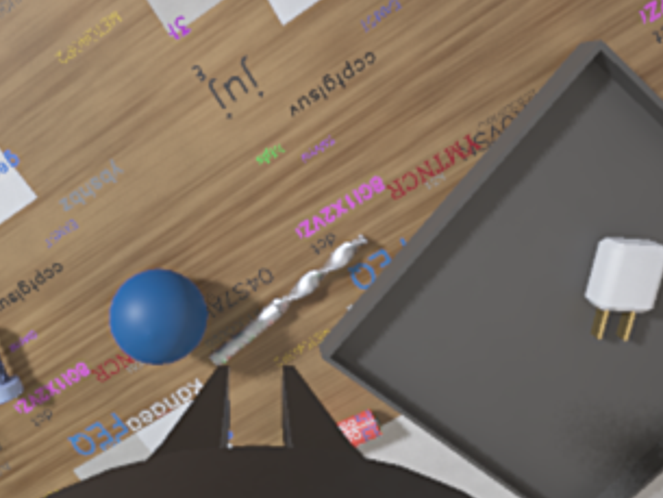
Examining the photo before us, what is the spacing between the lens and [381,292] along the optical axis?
0.26 m

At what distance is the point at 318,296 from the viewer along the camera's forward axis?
0.897 feet

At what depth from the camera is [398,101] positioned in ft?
0.83

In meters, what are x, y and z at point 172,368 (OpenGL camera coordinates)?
(-0.080, -0.060, -0.274)

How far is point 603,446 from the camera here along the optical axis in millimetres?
313

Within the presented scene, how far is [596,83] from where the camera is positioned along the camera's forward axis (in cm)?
26.0

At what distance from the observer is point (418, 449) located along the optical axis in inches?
11.97

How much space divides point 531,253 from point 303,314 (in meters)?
0.11

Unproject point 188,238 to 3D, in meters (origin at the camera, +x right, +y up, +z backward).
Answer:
(-0.067, 0.005, -0.257)

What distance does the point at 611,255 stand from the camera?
268 millimetres

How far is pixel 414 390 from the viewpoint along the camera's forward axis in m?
0.29
